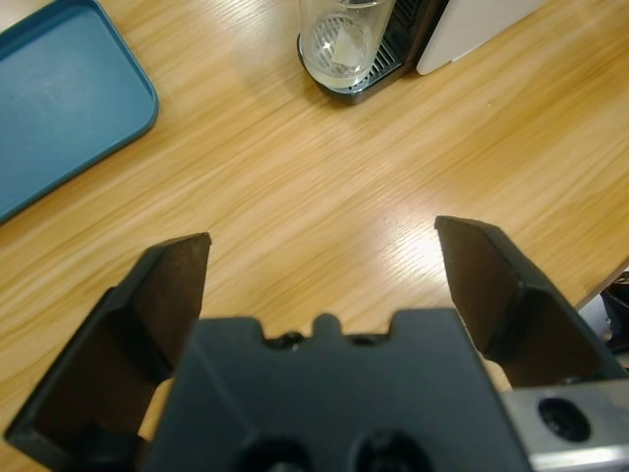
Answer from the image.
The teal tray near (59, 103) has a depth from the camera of 10.7 inches.
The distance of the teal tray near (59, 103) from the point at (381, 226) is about 13.0 inches.
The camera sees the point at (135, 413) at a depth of 3.0 inches.
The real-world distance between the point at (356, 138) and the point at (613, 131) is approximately 11.0 inches.
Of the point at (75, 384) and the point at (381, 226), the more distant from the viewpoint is the point at (381, 226).
